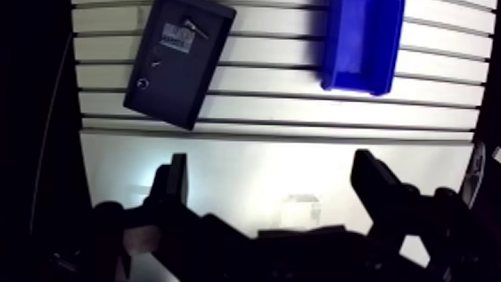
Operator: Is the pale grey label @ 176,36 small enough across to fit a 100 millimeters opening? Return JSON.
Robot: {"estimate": true}
